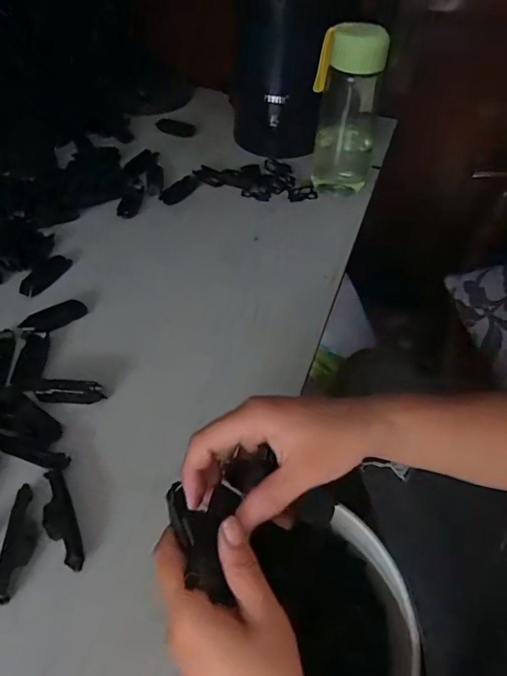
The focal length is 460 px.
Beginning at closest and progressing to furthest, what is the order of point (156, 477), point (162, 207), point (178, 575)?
point (178, 575) < point (156, 477) < point (162, 207)

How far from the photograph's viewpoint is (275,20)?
652mm

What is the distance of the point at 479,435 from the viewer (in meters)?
0.316

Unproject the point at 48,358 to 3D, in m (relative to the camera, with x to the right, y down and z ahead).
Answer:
(-0.201, 0.021, 0.450)

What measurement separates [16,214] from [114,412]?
349 millimetres

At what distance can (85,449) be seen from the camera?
1.271 ft

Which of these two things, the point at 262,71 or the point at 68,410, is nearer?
the point at 68,410

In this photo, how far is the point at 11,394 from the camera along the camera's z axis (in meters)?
0.418

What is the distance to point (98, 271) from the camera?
0.534 metres

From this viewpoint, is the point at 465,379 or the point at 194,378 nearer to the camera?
the point at 194,378

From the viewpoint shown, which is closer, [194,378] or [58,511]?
[58,511]

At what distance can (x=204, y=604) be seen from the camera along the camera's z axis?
0.244m

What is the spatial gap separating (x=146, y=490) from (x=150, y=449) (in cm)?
3.7

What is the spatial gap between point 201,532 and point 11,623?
146 mm

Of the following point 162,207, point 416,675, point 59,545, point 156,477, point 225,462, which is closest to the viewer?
point 225,462

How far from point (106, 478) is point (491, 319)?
0.621 meters

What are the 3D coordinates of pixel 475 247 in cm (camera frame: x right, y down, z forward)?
(43.5, -17.6, 90.0)

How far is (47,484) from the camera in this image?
0.359 metres

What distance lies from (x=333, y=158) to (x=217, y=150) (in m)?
0.205

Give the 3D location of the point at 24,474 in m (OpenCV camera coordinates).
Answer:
(-0.185, 0.110, 0.369)

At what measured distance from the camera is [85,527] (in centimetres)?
34.5

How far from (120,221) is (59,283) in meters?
0.126

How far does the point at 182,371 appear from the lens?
17.67 inches
